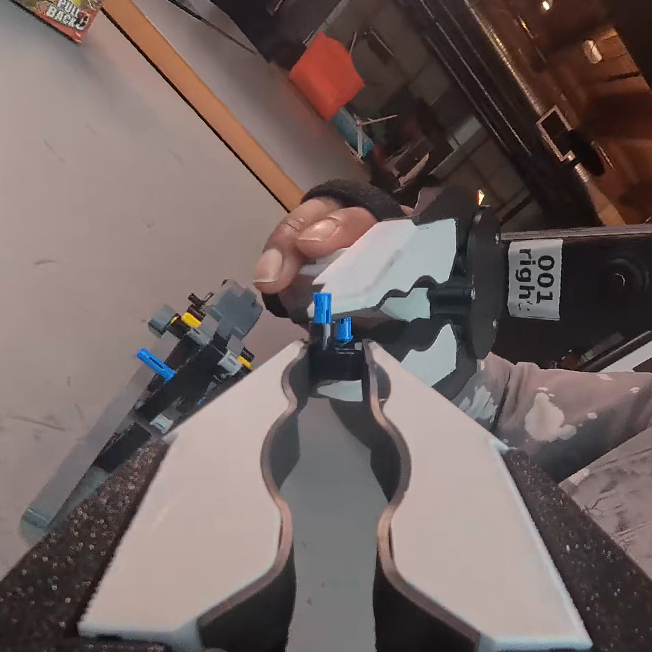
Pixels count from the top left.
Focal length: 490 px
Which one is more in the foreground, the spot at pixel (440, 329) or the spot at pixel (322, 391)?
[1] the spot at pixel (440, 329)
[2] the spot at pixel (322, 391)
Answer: [2]
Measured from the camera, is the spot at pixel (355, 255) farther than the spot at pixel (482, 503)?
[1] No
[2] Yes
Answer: [2]
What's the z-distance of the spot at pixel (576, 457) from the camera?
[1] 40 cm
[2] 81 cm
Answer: [1]
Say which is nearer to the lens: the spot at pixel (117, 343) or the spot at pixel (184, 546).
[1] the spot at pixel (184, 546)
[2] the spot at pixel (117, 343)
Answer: [1]
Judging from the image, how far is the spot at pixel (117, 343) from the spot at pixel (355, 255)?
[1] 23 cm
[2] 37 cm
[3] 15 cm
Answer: [3]
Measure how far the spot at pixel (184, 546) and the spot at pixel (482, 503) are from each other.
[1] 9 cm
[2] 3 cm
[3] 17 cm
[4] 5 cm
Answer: [4]
